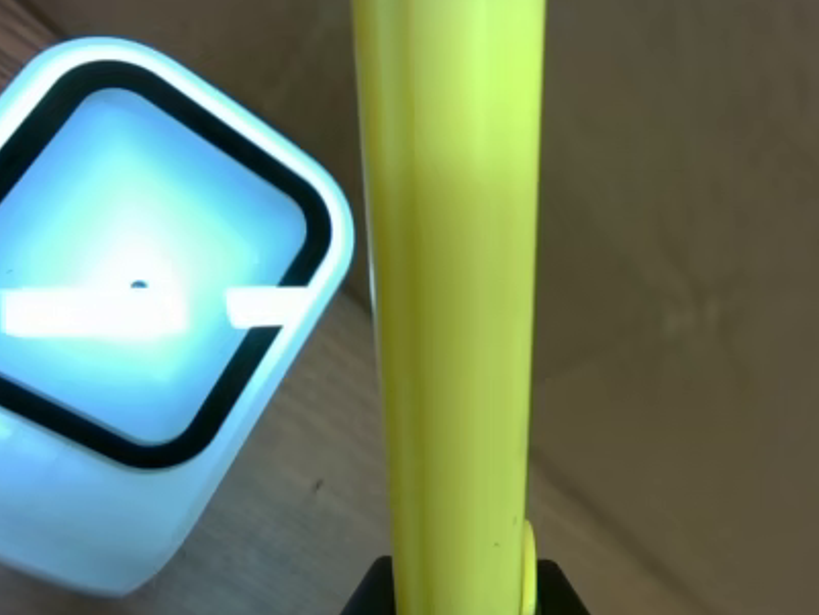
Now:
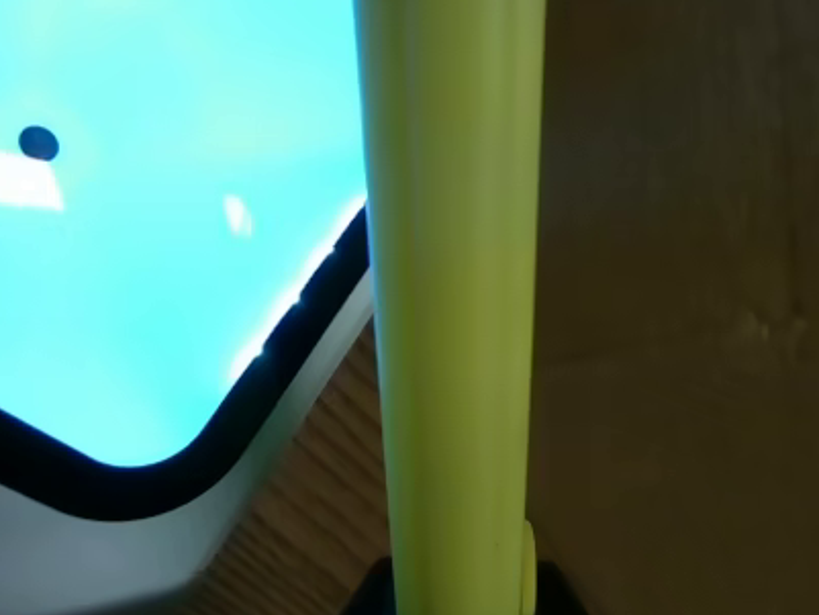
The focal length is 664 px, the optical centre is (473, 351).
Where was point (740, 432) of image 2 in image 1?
[715, 423]
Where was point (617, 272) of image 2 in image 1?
[564, 307]
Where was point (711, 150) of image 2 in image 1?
[580, 207]
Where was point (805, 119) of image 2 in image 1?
[628, 172]
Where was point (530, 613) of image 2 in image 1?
on the gripper
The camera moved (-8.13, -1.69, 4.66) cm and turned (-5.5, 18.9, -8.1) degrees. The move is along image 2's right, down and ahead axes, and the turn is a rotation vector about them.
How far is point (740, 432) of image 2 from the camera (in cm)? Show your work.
Same point in image 1: (715, 423)
Lens distortion: small
Without the rotation = (715, 423) rotated by (5.5, -18.9, 8.1) degrees = (479, 373)
Shift in x = 479 - 740 = -261 px
Pixels from centre = 479 - 473 = 6 px
Depth = (focal length * move right - pixels from centre * move ahead) / shift = (664 * (-8.13) - 6 * 4.66) / (-261) = (-5398.32 - 27.96) / (-261) = -5426.28 / (-261) = 20.8 cm
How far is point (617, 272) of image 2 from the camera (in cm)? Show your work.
Same point in image 1: (564, 307)
Lens distortion: small
Without the rotation = (564, 307) rotated by (5.5, -18.9, 8.1) degrees = (353, 239)
Shift in x = 353 - 617 = -264 px
Pixels from centre = 353 - 473 = -120 px
Depth = (focal length * move right - pixels from centre * move ahead) / shift = (664 * (-8.13) - (-120) * 4.66) / (-264) = (-5398.32 - (-559.2)) / (-264) = -4839.12 / (-264) = 18.3 cm
